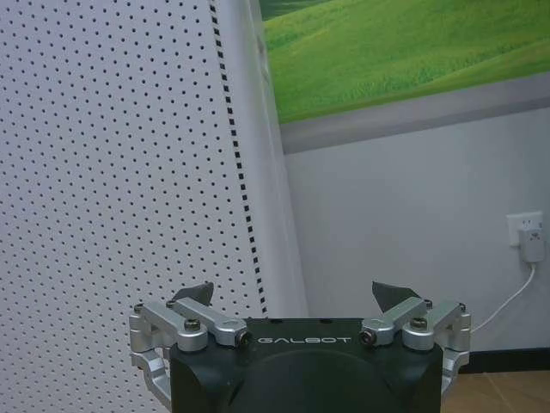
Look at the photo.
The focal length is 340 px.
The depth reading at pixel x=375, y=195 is 0.94 m.
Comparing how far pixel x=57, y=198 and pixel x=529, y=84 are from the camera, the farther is pixel x=529, y=84.
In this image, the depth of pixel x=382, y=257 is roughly 0.96 m.
